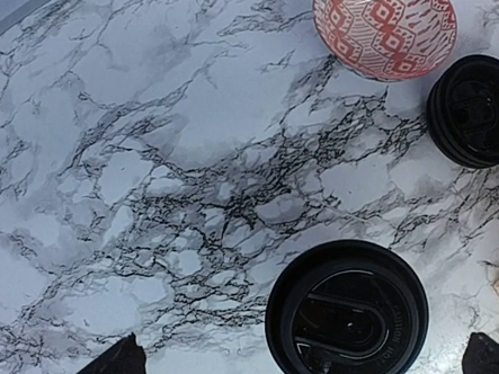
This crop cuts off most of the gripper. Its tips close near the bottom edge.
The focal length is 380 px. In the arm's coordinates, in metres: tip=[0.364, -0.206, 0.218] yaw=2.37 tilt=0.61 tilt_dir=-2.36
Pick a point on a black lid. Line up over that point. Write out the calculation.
Black lid: at (346, 314)
Going straight down, the gripper lands at: (302, 306)
Error right in the picture: about 0.022 m
Error up in the picture: about -0.005 m
Picture right, in the arm's axes = (cos(yaw), sin(yaw)) = (cos(2.37), sin(2.37)) = (-0.717, 0.697)
Picture up, in the arm's axes = (-sin(yaw), cos(yaw)) = (-0.697, -0.717)
Move = error right * picture right + error up * picture up = 0.022 * (-0.717, 0.697) + (-0.005) * (-0.697, -0.717) = (-0.012, 0.019) m
Goal = tip + move = (0.364, -0.206) + (-0.012, 0.019) = (0.352, -0.187) m
Distance to move = sqrt((-0.012)^2 + 0.019^2) = 0.022 m
Lined up before the move (within 0.02 m)? 0.022 >= 0.02, so no
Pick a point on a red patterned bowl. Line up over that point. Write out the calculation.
Red patterned bowl: at (384, 16)
Going straight down, the gripper lands at: (302, 306)
Error right in the picture: about 0.081 m
Error up in the picture: about 0.228 m
Picture right, in the arm's axes = (cos(yaw), sin(yaw)) = (cos(2.37), sin(2.37)) = (-0.717, 0.697)
Picture up, in the arm's axes = (-sin(yaw), cos(yaw)) = (-0.697, -0.717)
Move = error right * picture right + error up * picture up = 0.081 * (-0.717, 0.697) + 0.228 * (-0.697, -0.717) = (-0.217, -0.107) m
Goal = tip + move = (0.364, -0.206) + (-0.217, -0.107) = (0.147, -0.313) m
Distance to move = sqrt((-0.217)^2 + (-0.107)^2) = 0.242 m
Lined up before the move (within 0.02 m)? 0.242 >= 0.02, so no
